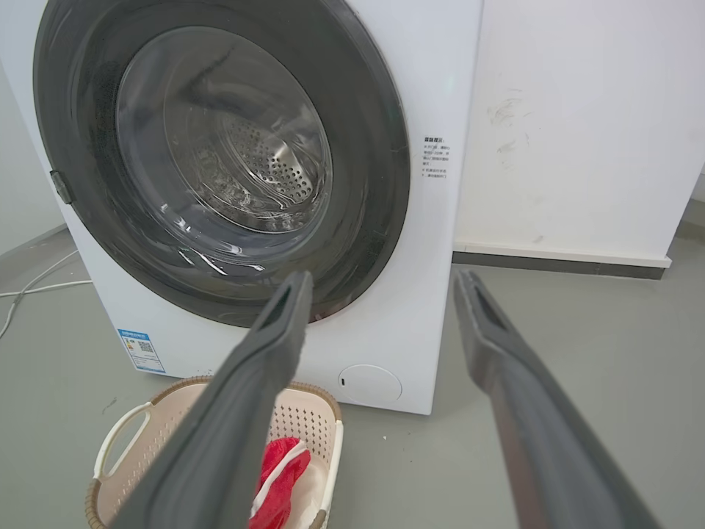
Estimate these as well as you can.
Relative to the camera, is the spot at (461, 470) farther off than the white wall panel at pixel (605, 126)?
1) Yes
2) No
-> 2
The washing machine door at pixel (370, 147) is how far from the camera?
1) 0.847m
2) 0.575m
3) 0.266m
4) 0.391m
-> 4
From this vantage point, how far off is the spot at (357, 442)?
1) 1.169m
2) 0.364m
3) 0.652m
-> 3
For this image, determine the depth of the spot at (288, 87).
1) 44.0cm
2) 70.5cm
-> 1
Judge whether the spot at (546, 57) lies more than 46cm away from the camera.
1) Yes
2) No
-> 1
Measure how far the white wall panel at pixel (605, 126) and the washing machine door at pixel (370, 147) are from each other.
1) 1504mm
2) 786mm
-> 2
